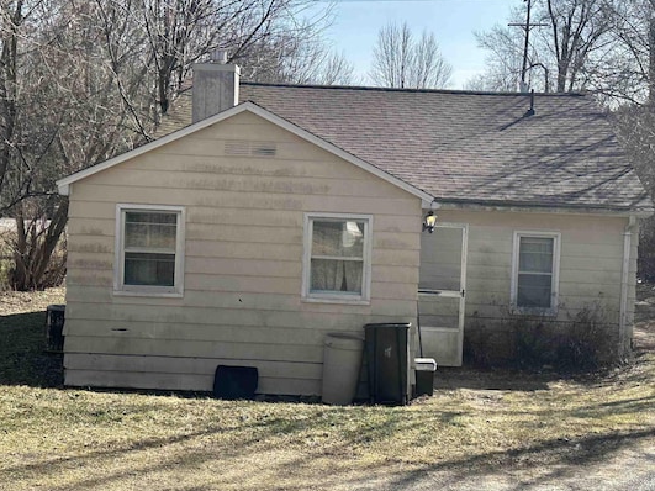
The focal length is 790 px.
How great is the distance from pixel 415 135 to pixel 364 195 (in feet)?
16.3

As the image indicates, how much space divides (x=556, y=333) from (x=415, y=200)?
155 inches

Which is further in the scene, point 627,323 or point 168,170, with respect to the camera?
point 627,323

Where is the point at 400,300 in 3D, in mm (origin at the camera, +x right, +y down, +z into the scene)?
(986, 743, 10636)

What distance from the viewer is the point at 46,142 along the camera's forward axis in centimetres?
1619

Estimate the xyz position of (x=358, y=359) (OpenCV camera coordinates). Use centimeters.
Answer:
(41, 152, 1046)

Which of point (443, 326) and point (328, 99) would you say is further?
point (328, 99)

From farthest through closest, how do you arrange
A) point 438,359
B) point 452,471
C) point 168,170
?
1. point 438,359
2. point 168,170
3. point 452,471

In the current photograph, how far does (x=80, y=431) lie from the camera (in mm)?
6989

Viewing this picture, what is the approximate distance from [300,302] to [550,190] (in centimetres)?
506

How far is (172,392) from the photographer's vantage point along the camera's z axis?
10607 millimetres

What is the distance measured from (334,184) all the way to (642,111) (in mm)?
12000

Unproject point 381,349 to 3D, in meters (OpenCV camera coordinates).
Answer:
(0.72, 1.37, 10.38)

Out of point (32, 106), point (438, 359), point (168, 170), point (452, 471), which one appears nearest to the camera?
point (452, 471)

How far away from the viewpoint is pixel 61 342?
40.1 ft

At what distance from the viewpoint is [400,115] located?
16.1m

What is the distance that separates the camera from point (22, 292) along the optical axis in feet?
61.2

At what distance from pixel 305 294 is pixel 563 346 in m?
4.59

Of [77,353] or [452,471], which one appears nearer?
[452,471]

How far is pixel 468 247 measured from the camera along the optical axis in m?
13.0

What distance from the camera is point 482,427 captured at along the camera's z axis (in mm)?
7918

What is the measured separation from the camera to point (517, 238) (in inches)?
513

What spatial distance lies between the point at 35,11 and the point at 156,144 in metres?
6.66
